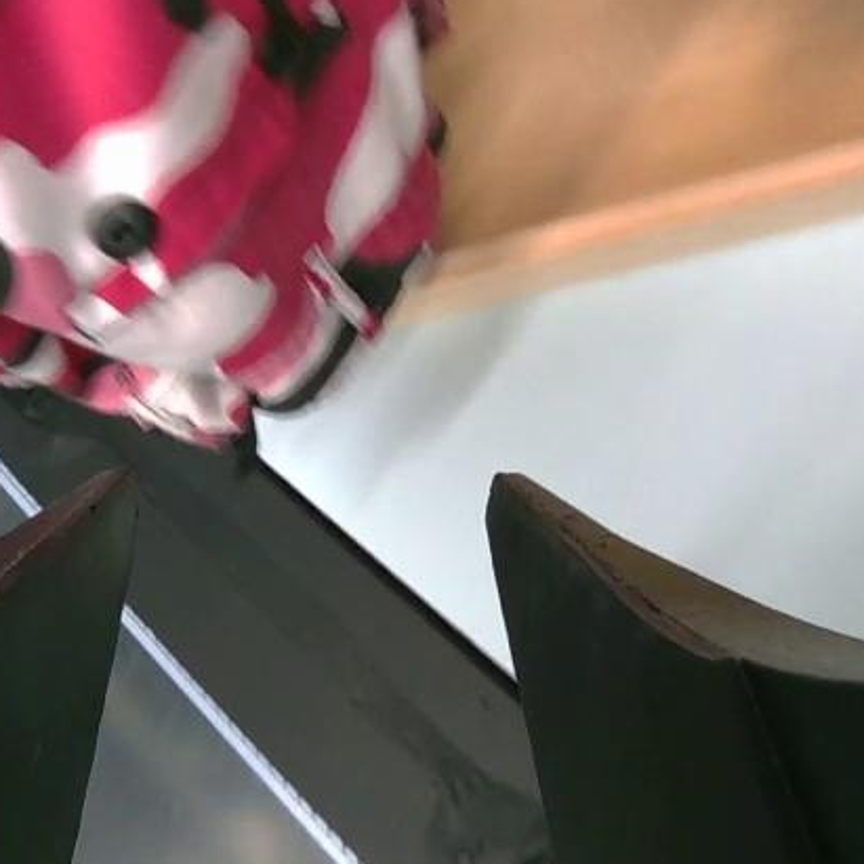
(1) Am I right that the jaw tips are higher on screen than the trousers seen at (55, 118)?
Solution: No.
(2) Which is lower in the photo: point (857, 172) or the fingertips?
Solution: In the photo, the fingertips appear lower than point (857, 172).
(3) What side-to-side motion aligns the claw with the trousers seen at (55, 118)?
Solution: Roughly 6.0 cm left.
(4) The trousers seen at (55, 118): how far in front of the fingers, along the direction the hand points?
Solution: Approximately 9.0 cm.
